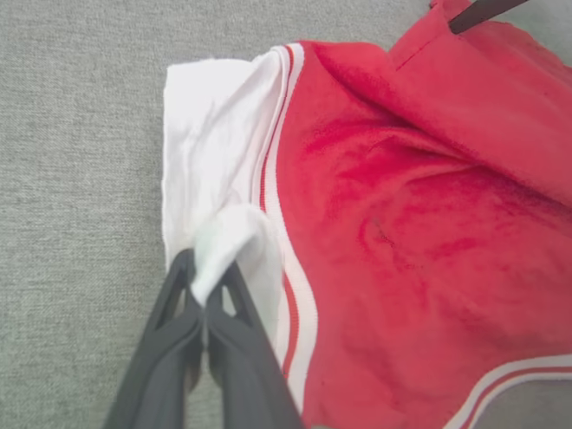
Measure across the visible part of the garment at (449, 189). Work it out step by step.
Real size ≈ 20.6 cm
Endpoints: (399, 41), (516, 384)
Apparent size = √((516 - 399)² + (384 - 41)²) = 362 px
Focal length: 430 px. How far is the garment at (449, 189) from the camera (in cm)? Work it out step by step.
Distance = focal length · real size / apparent size = 430 · 20.6 / 362 = 24.5 cm
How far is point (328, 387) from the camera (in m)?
0.177
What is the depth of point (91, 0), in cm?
21.1
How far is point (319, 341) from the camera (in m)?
0.180
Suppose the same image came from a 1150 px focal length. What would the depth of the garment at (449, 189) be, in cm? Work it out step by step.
Distance = focal length · real size / apparent size = 1150 · 20.6 / 362 = 65.4 cm
